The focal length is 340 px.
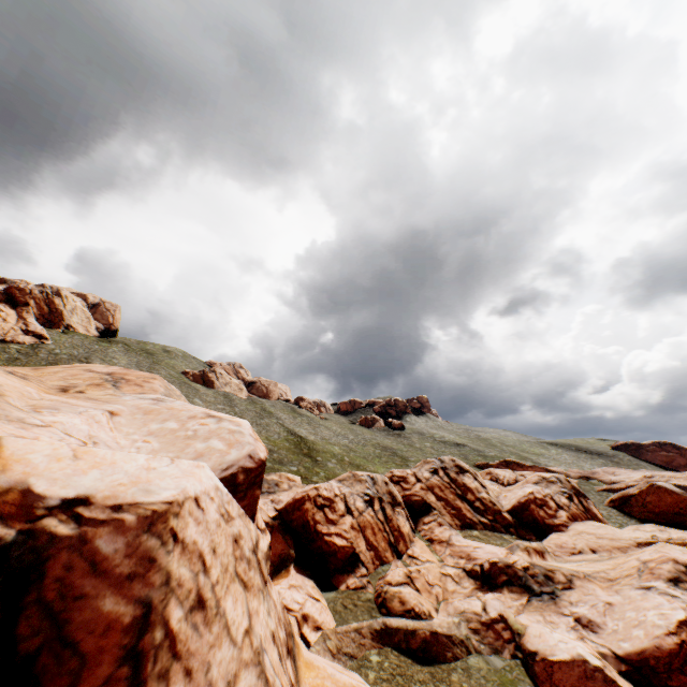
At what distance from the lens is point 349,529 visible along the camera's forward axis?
103 feet

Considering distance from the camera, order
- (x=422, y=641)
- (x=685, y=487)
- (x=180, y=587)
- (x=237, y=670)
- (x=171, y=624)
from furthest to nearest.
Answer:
(x=685, y=487)
(x=422, y=641)
(x=237, y=670)
(x=180, y=587)
(x=171, y=624)

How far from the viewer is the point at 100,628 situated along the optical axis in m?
6.09

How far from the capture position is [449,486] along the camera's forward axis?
4541 cm

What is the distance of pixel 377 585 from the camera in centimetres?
2839

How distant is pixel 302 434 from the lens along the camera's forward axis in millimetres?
70062

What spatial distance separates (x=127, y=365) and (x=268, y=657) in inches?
3281

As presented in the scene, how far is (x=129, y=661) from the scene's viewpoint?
19.9 feet

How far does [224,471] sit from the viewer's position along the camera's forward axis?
13.8m

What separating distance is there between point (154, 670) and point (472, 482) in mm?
48107

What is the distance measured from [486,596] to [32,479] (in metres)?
32.0

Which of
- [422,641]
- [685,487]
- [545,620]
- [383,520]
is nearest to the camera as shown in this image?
[422,641]

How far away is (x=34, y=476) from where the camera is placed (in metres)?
7.12

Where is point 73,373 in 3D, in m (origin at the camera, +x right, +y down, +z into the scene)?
(-15.82, 1.73, 20.12)

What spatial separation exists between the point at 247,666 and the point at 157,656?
257cm

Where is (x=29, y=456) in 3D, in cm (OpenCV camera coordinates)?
(-681, 246, 745)

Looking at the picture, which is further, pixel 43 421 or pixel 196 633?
pixel 43 421

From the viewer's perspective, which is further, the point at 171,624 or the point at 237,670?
the point at 237,670

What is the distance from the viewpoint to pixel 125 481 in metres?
8.14

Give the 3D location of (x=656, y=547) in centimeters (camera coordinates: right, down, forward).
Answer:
(2656, 1736, 2916)

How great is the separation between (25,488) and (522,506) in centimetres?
5021

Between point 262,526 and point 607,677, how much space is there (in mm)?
21360

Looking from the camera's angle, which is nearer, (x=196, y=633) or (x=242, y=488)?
(x=196, y=633)
